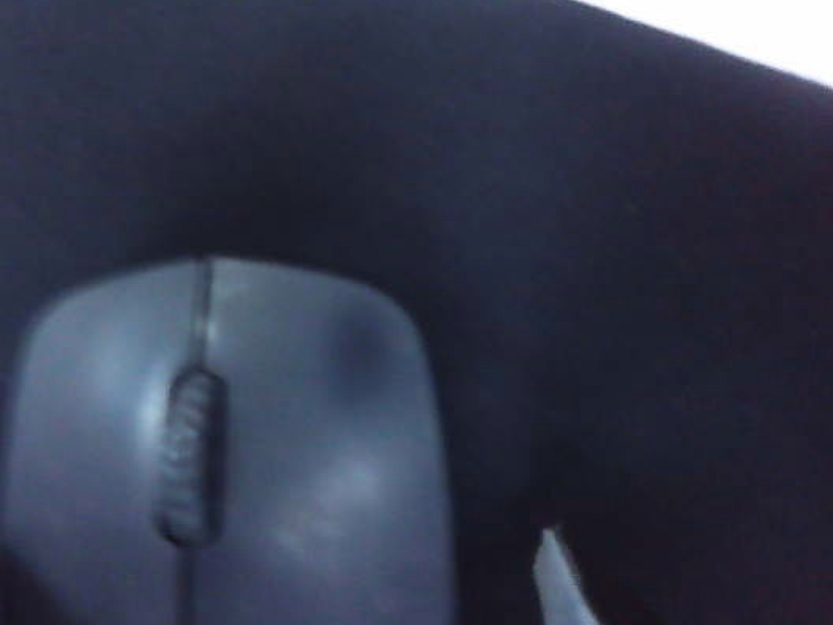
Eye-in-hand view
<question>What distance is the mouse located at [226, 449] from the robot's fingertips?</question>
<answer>Roughly 0.6 inches</answer>
